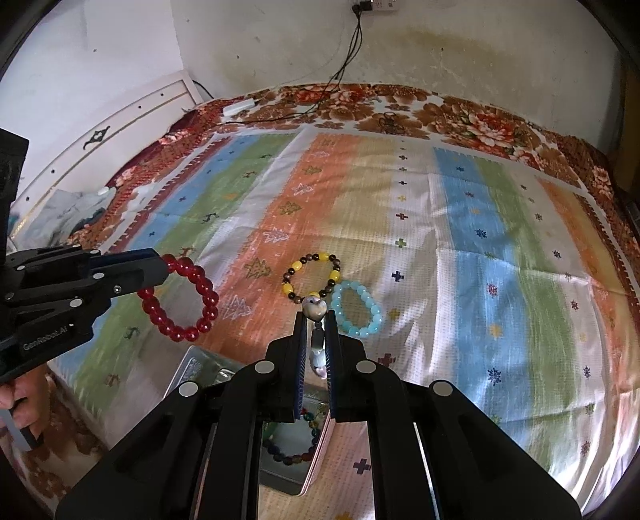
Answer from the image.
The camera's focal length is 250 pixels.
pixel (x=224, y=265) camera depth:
13.6 inches.
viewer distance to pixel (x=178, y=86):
33.5 inches.
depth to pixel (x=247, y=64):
32.3 inches.
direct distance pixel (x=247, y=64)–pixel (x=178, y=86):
15.2 inches.
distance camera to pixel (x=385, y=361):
9.4 inches.
